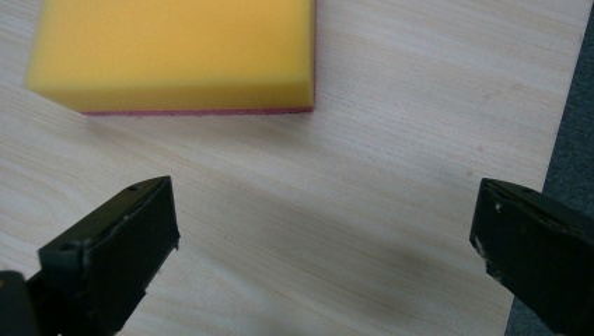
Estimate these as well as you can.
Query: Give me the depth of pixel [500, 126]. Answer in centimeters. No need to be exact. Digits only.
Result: 13
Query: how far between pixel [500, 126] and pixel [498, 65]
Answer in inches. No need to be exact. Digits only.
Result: 1
